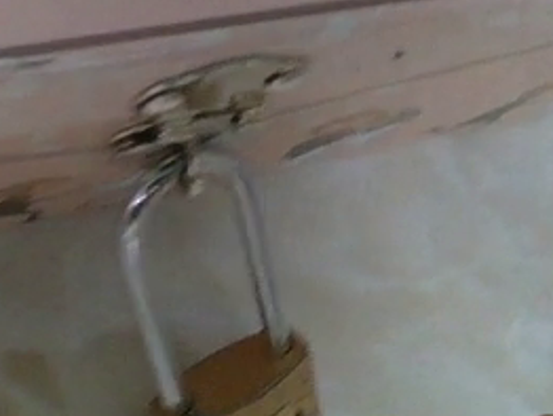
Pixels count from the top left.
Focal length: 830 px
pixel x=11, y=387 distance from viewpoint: 15.4 centimetres.
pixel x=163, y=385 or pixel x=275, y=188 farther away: Pixel x=275, y=188.
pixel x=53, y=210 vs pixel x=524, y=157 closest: Pixel x=53, y=210.
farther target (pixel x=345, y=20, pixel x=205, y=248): Pixel x=205, y=248.
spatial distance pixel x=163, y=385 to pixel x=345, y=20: 7.6 centimetres.
